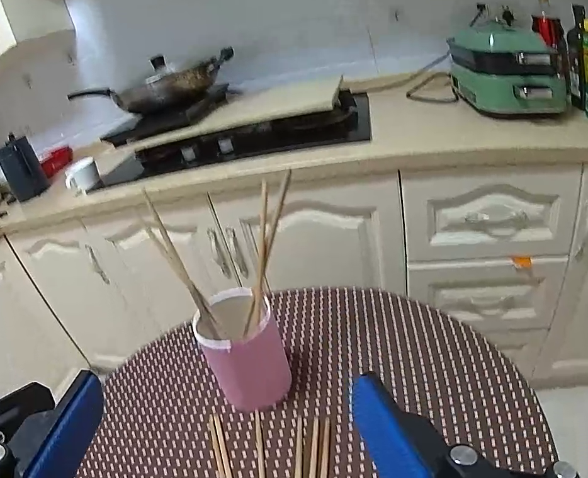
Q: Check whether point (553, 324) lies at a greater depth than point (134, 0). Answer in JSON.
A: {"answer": false}
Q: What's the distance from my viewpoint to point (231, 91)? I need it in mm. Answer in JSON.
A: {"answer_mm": 1227}
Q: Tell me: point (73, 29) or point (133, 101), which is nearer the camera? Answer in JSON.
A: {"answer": "point (133, 101)"}
